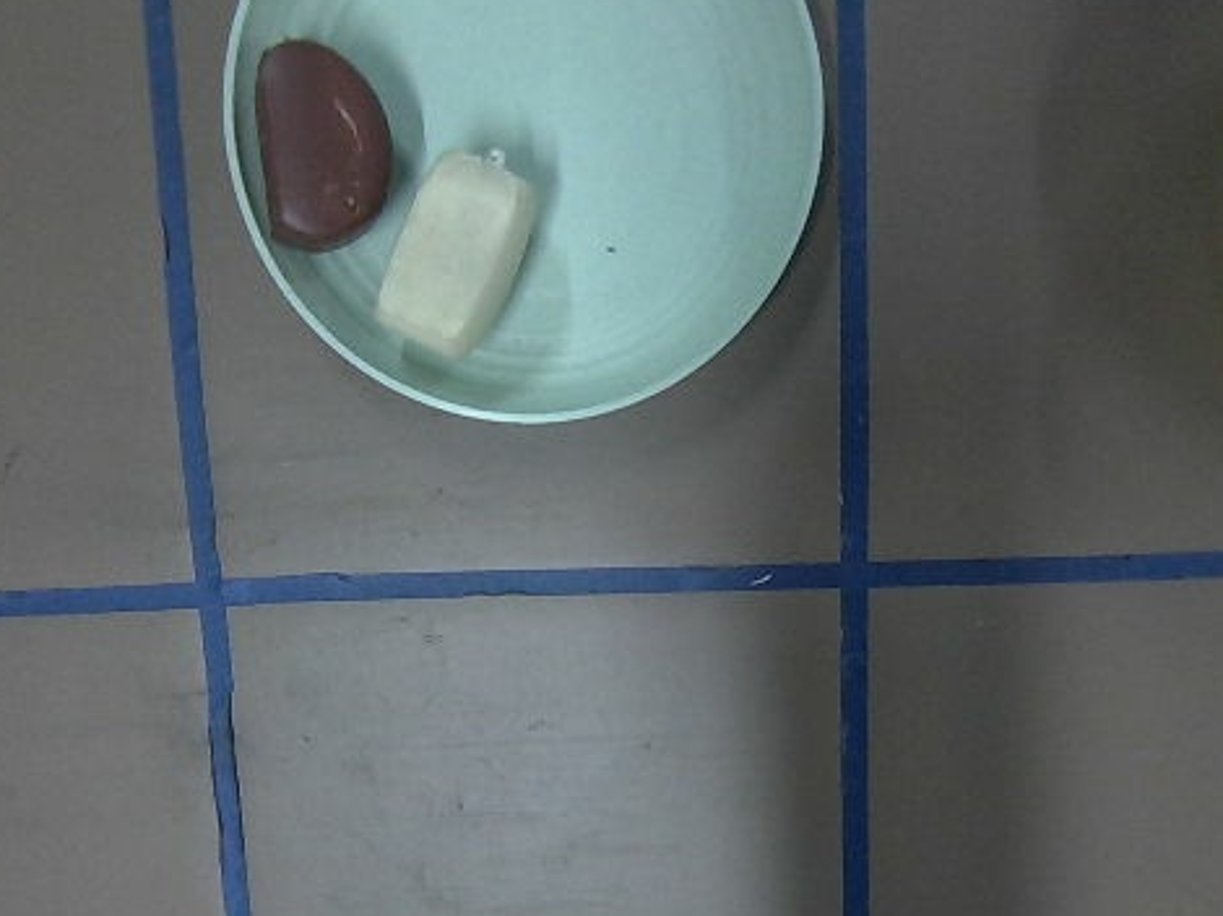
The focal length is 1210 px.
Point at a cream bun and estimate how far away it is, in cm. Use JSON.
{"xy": [461, 251], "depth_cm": 39.6}
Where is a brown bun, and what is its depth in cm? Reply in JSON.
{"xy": [321, 141], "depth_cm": 38.7}
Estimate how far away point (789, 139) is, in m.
0.411
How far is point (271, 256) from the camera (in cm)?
40.8
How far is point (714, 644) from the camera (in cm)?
45.4
